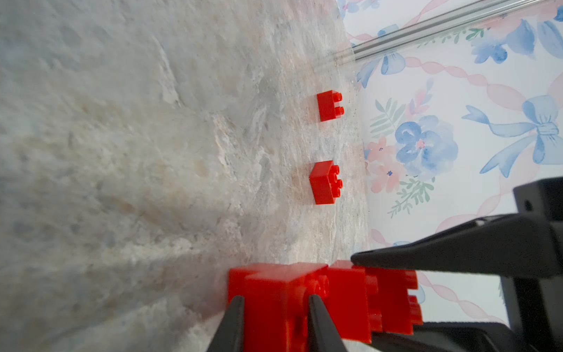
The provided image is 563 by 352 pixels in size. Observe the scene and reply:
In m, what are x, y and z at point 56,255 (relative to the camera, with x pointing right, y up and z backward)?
(-0.059, -0.019, -0.060)

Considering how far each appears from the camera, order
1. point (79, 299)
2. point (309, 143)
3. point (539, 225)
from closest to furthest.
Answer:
point (79, 299) < point (539, 225) < point (309, 143)

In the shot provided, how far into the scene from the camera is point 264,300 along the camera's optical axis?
8.8 cm

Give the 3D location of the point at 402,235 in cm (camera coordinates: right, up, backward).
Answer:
(31.4, -14.4, -62.0)

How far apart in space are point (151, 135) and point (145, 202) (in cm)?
2.3

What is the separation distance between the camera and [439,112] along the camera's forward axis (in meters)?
0.611

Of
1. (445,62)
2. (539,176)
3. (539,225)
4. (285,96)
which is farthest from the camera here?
(445,62)

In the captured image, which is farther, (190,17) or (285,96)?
(285,96)

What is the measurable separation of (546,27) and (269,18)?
0.725 meters

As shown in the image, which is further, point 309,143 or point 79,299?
point 309,143

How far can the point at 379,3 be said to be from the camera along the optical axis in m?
0.545

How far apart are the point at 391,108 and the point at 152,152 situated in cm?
69.4

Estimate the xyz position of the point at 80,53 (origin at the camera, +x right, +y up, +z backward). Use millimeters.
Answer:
(-60, 35, -69)

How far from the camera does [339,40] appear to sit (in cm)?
47.1

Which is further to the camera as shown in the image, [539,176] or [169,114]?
[539,176]

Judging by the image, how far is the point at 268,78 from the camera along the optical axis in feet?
0.580

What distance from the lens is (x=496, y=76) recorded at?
0.570 m

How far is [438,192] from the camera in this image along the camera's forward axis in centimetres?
59.5

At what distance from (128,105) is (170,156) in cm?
2.2

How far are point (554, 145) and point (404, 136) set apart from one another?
286mm

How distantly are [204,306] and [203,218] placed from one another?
0.114ft

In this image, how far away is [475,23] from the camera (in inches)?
23.09

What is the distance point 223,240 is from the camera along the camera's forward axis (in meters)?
0.116
